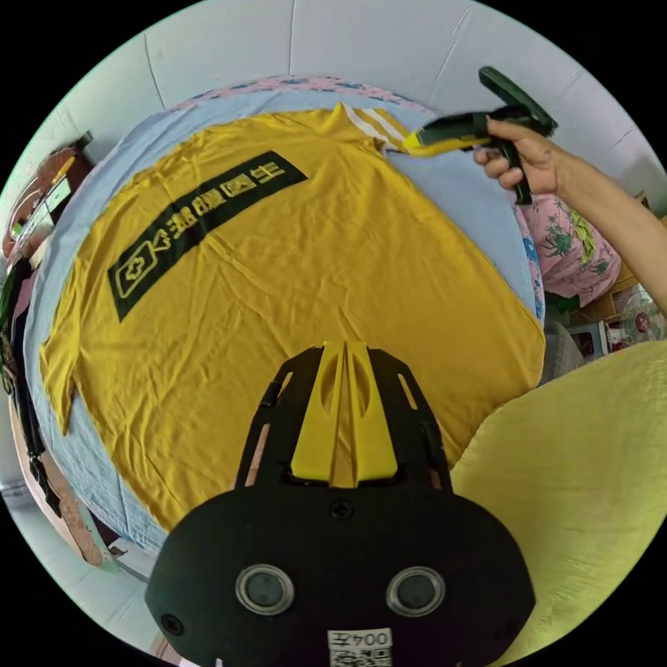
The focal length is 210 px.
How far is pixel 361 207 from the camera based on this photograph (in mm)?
304

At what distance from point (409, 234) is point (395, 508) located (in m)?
0.345

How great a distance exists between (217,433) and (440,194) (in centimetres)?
55.4

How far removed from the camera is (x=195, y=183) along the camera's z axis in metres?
0.296

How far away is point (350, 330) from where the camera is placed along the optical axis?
263mm

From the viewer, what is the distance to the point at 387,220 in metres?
0.302

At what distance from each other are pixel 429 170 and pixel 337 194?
24.5 cm

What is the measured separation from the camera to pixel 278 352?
0.251 m

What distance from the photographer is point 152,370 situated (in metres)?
0.231

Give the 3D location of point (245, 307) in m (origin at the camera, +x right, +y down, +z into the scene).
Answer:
(-0.114, -0.034, 0.260)

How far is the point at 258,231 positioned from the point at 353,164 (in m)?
0.231

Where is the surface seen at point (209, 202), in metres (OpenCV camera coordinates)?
(-0.215, -0.230, 0.287)

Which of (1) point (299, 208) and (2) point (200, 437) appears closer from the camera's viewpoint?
(2) point (200, 437)

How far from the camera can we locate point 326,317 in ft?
0.868

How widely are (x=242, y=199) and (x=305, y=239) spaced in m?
0.146

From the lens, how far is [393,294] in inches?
10.96

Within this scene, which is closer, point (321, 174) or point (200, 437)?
point (200, 437)

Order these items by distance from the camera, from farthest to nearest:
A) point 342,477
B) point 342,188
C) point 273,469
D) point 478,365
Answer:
point 342,188 → point 478,365 → point 342,477 → point 273,469

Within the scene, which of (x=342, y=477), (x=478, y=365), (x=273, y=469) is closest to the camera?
(x=273, y=469)

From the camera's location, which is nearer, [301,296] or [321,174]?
[301,296]

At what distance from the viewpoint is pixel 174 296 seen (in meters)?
0.254

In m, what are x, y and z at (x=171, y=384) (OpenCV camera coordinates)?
(-0.223, 0.066, 0.230)

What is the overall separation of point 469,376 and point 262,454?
0.304 metres
